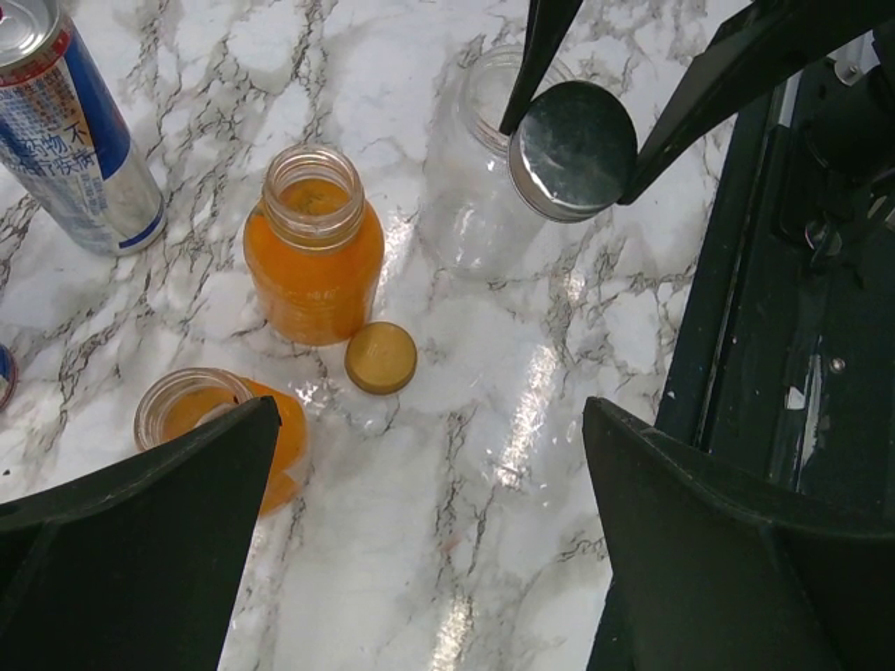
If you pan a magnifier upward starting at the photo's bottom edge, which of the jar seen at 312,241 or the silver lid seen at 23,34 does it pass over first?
the jar

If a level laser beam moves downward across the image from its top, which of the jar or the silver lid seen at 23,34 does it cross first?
the silver lid

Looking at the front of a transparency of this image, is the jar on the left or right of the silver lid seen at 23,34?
right

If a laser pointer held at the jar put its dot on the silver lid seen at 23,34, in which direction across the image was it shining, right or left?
left

